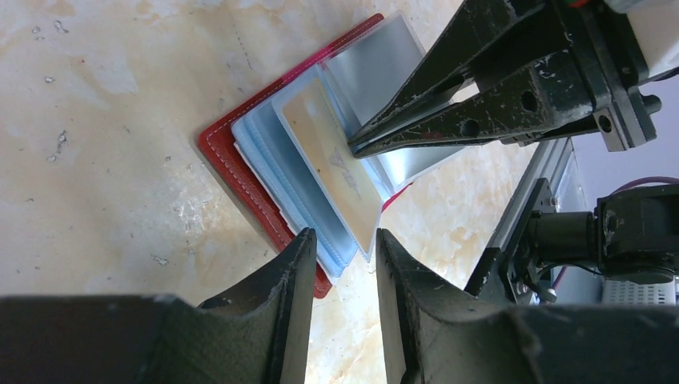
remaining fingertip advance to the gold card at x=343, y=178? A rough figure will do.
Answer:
4 cm from the fingertips.
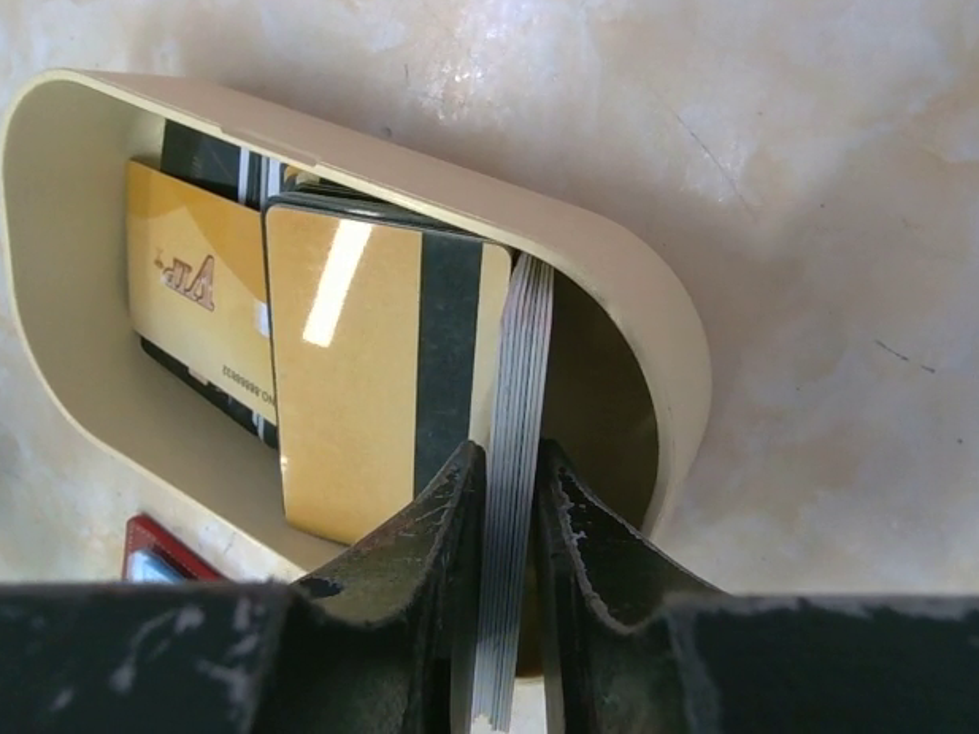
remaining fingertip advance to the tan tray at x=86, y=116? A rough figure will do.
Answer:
9 cm from the fingertips.
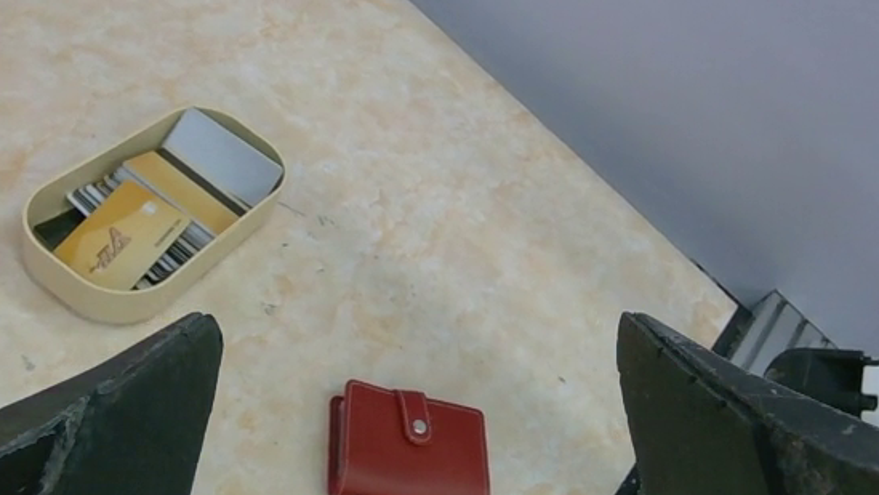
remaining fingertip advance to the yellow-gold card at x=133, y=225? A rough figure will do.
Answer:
22 cm from the fingertips.
